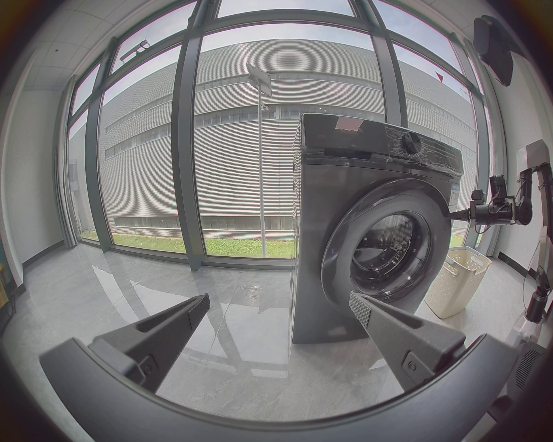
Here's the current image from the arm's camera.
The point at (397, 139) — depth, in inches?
11.0 in.

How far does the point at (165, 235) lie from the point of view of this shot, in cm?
116.2 cm.

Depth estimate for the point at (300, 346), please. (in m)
0.527 m.

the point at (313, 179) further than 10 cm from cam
Yes.

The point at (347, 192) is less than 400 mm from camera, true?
Yes.

